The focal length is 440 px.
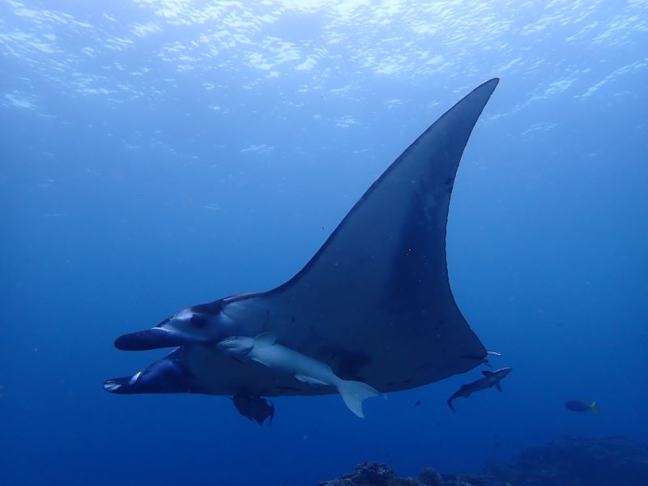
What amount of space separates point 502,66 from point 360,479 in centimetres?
1903

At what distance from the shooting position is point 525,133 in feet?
85.7

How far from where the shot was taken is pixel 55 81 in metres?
19.1

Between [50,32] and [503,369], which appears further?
[50,32]

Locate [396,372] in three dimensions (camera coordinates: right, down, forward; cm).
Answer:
(57, 102, 346)

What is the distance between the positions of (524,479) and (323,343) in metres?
17.0

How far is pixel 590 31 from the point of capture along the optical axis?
17.8 m

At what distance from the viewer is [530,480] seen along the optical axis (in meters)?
15.9

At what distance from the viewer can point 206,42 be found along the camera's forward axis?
17547 mm

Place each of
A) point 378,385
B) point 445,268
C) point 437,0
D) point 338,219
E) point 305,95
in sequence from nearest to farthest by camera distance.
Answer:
point 445,268 < point 378,385 < point 437,0 < point 305,95 < point 338,219

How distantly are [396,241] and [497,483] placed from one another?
15.0 meters

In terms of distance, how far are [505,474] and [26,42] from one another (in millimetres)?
24431

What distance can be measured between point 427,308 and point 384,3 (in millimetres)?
15763

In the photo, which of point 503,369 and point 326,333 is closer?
point 326,333

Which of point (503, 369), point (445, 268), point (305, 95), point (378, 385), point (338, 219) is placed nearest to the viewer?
point (445, 268)

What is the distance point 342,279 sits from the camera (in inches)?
113

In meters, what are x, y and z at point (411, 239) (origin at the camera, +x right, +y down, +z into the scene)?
(0.56, -0.02, 2.84)

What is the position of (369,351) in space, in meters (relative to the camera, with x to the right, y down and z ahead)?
(0.34, 0.80, 3.23)

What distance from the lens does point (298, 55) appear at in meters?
18.7

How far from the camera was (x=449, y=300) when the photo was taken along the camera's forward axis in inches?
121

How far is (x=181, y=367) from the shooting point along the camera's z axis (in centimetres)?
305

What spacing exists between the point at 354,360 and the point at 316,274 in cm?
86
